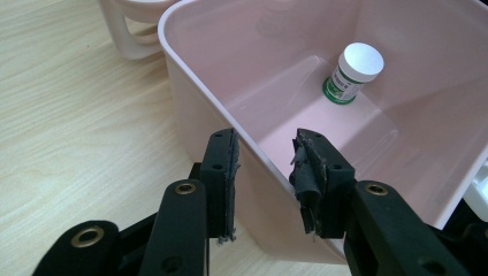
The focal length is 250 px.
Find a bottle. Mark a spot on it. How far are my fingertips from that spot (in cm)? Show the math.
Where the fingertips would meet: at (265, 154), depth: about 11.4 cm
Bottle: at (361, 63), depth: about 23.7 cm
Forward = object depth - fingertip depth = 23.7 - 11.4 = 12.3 cm
Right of the fingertips: about 10.3 cm
Down from the fingertips: about -7.8 cm
Distance = sqrt(forward^2 + right^2 + down^2) = sqrt(12.3^2 + 10.3^2 + (-7.8)^2) = 17.8 cm
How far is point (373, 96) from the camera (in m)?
0.283
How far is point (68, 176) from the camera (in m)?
0.203
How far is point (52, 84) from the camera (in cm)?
23.7
